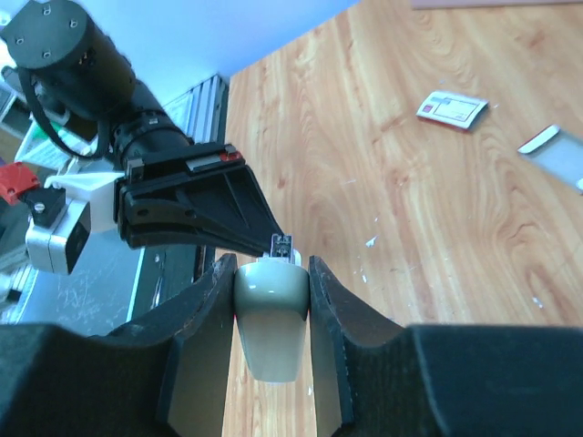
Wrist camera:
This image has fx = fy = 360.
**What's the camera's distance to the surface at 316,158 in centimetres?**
50.0 centimetres

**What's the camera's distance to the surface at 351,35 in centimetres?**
60.1 centimetres

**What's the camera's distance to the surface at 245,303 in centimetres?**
9.1 centimetres

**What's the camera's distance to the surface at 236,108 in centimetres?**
67.9 centimetres

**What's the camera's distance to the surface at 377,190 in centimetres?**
42.3 centimetres

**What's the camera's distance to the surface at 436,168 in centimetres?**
39.6 centimetres

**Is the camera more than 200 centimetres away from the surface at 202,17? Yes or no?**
no

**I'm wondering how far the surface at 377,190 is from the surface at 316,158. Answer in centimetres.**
11.4 centimetres

